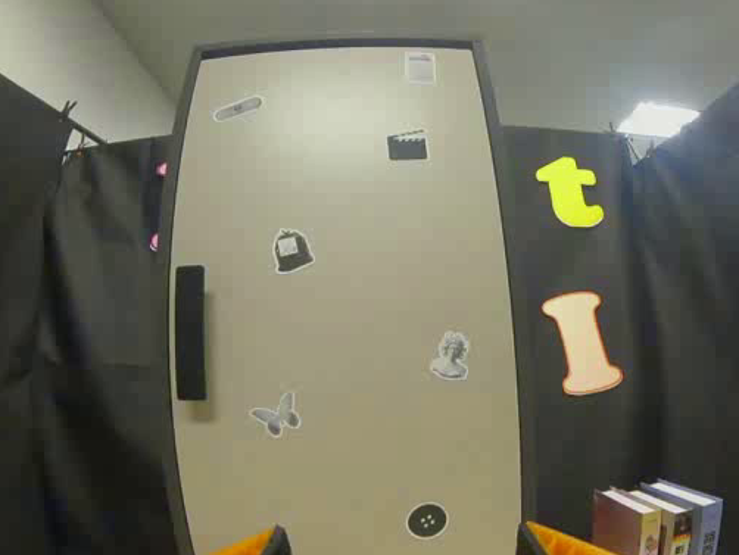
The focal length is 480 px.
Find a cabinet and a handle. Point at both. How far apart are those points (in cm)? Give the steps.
Cabinet: at (346, 340), depth ≈ 46.0 cm
Handle: at (189, 333), depth ≈ 43.0 cm
Offset in the image plane ≈ 15.2 cm
Depth offset = 46.0 − 43.0 = 3.0 cm
Straight-line distance = √(offset in the image plane² + depth offset²) = √(15.2² + 3.0²) = 15.5 cm
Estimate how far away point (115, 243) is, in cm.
121.4
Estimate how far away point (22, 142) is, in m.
1.057
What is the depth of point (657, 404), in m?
1.074
